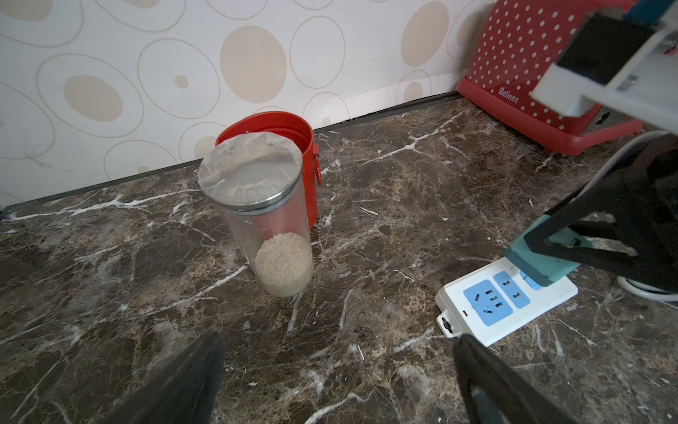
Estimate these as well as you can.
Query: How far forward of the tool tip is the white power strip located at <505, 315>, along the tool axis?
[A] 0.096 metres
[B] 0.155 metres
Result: A
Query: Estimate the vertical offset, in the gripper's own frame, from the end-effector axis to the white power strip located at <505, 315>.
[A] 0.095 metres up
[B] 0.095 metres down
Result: B
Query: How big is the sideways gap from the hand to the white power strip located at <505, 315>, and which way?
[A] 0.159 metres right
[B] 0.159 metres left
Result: A
